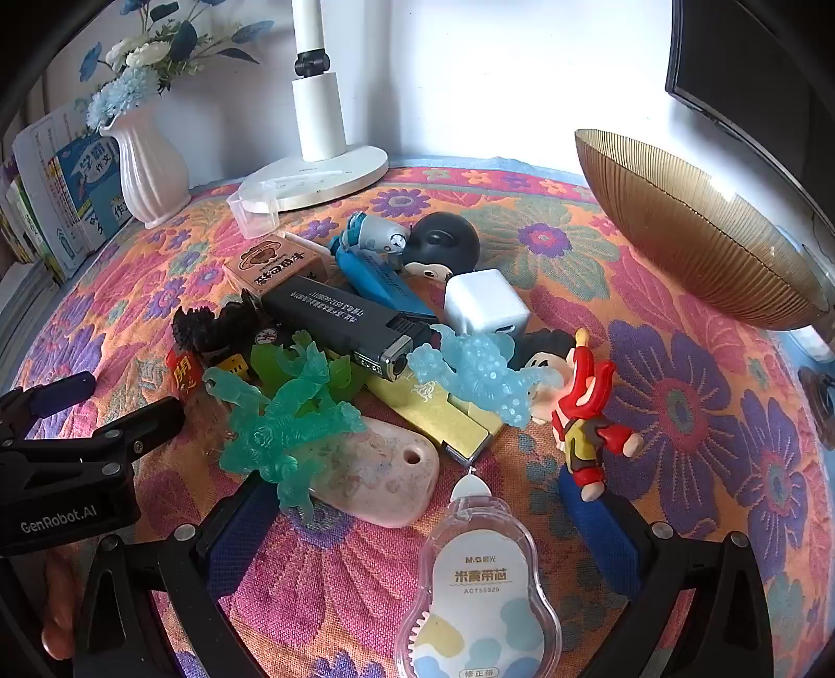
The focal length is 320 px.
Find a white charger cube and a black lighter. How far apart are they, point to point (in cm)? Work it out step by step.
White charger cube: pixel (485, 308), depth ≈ 12.0 cm
Black lighter: pixel (340, 318), depth ≈ 11.7 cm
Gap in the image plane ≈ 5.5 cm
Depth gap = 12.0 - 11.7 = 0.3 cm
Distance = √(gap in the image plane² + depth gap²) = √(5.5² + 0.3²) = 5.5 cm
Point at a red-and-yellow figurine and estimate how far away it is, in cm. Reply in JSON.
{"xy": [584, 423], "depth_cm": 8.7}
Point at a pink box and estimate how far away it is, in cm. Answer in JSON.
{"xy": [276, 266], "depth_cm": 14.8}
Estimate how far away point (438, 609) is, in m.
0.07
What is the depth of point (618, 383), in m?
0.13
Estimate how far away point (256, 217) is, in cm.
21.3
